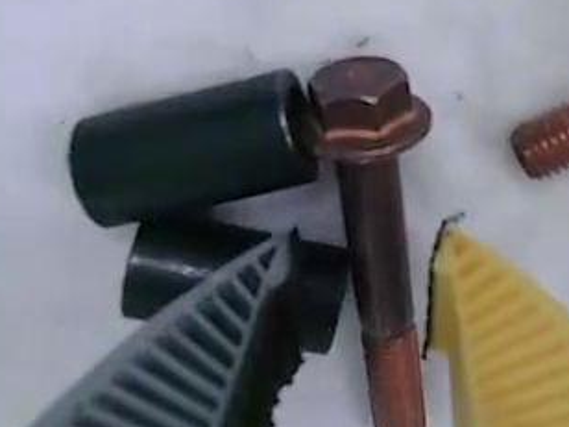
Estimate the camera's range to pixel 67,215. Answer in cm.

16 cm.

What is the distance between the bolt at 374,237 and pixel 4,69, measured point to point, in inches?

3 in.

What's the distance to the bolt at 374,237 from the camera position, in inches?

5 in.

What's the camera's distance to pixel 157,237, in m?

0.14 m.

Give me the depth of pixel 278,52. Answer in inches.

5 in.

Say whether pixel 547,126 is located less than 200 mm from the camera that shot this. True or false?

True.

